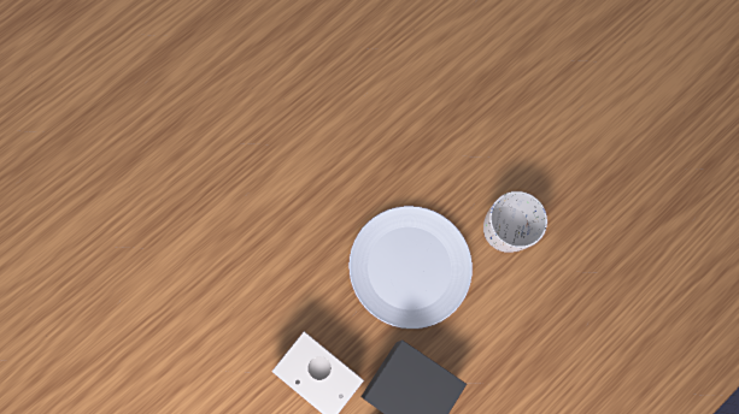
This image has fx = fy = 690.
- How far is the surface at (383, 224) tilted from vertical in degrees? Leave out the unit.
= 62
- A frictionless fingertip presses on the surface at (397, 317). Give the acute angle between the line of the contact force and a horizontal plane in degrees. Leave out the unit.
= 61
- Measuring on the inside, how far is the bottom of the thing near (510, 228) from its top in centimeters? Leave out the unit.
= 5
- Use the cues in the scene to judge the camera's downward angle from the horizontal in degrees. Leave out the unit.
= 76
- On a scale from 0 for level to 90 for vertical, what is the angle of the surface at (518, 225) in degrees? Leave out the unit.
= 0
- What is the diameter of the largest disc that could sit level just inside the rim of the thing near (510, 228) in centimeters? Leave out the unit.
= 6
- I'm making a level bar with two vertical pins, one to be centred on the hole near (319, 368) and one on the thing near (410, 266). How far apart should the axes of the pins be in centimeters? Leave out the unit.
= 16
